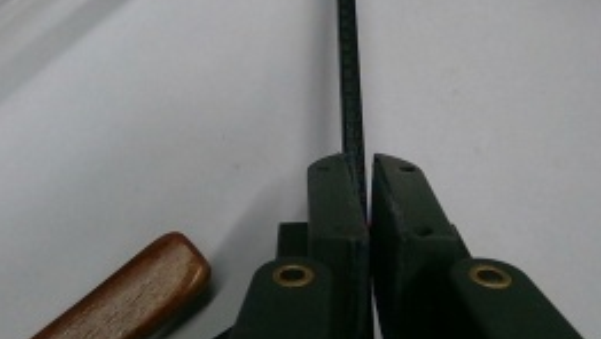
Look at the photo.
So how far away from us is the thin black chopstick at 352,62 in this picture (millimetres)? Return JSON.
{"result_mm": 148}
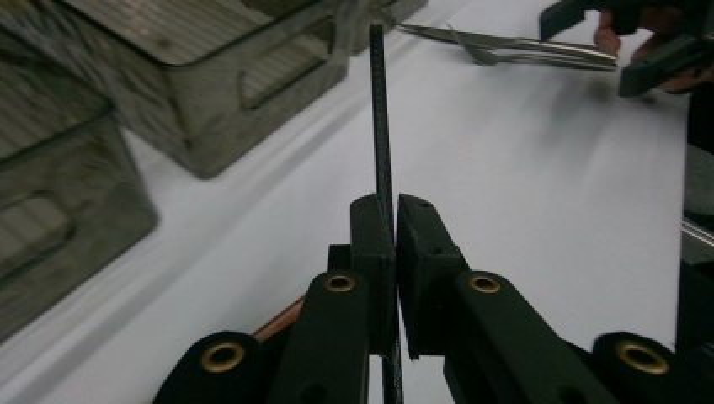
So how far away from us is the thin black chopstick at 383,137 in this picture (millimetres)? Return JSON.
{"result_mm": 128}
